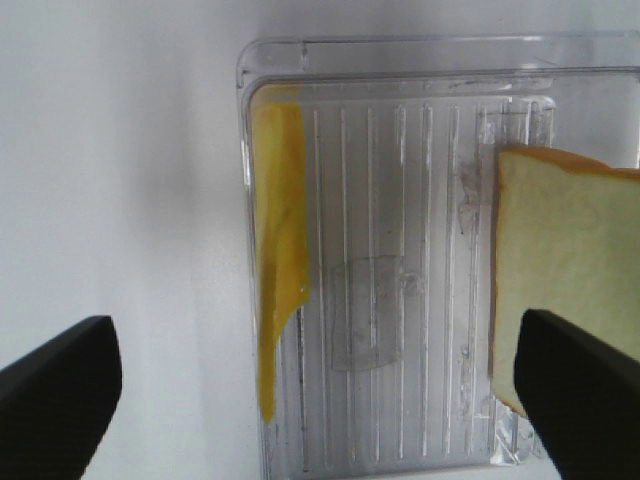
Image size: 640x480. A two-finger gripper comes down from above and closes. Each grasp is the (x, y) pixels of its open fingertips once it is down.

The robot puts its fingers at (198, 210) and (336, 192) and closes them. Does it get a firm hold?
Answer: Yes

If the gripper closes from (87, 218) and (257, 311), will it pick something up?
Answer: No

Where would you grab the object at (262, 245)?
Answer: [[225, 249], [309, 249]]

